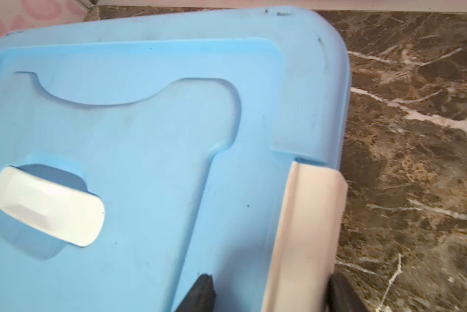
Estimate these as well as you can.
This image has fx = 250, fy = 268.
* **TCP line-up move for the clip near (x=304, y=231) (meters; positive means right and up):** 0.013, 0.026
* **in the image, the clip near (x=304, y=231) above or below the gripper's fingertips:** above
